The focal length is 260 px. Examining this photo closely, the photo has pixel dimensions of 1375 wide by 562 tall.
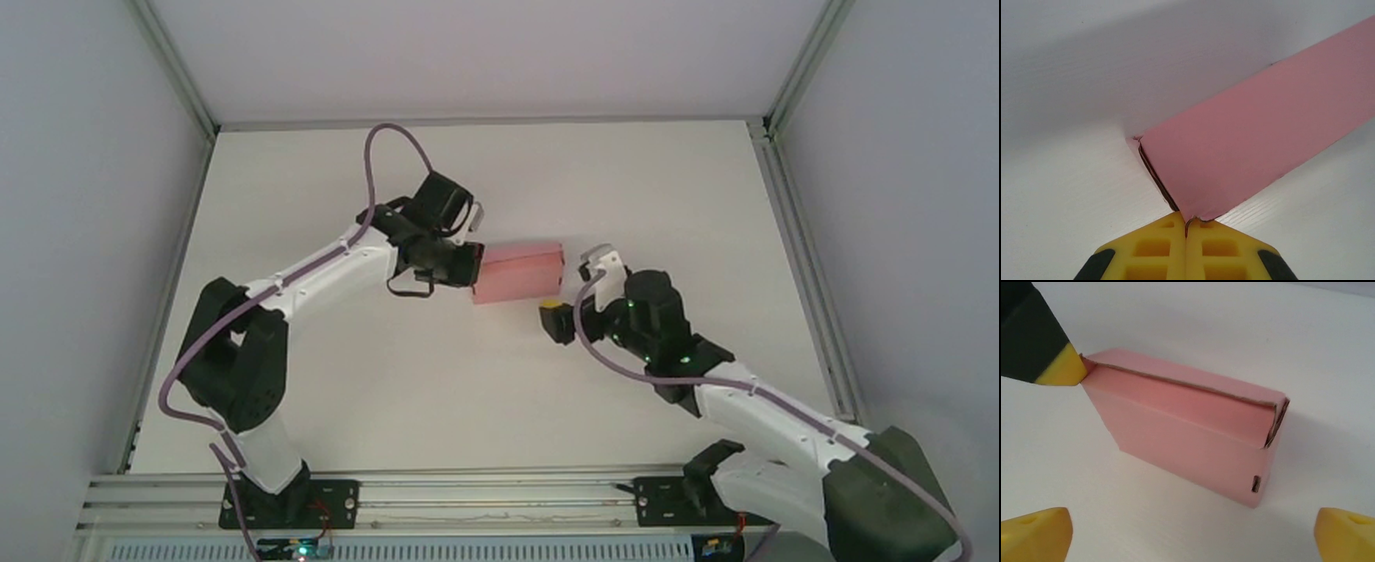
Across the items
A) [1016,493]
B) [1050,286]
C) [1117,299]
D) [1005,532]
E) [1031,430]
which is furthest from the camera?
[1050,286]

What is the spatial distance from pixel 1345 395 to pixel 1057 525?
29.7cm

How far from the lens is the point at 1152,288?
49.5 cm

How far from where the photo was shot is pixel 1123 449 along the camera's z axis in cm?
25.9

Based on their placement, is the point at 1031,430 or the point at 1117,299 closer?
the point at 1031,430

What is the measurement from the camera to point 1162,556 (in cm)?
20.0

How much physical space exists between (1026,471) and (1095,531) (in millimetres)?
108

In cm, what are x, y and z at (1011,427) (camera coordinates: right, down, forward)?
(-21.0, 0.7, 30.6)

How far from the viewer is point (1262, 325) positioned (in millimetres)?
377

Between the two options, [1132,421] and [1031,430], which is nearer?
[1132,421]

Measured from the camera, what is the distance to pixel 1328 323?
0.358 metres

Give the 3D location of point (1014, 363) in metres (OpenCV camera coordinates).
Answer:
(-0.104, -0.035, 0.154)

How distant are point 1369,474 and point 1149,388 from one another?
20.4 centimetres

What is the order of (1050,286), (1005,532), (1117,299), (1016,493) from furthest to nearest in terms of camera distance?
(1050,286), (1117,299), (1016,493), (1005,532)

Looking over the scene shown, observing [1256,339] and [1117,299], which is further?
[1117,299]

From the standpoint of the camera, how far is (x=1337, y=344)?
1.081ft

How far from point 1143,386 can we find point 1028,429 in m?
0.201

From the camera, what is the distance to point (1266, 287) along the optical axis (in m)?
0.444

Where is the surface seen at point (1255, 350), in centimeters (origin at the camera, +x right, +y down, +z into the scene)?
(9.2, -9.7, 34.3)

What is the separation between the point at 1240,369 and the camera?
1.064ft

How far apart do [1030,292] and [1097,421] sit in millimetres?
172

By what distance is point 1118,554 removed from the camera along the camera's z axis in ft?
0.667

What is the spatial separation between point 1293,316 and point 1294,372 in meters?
0.127
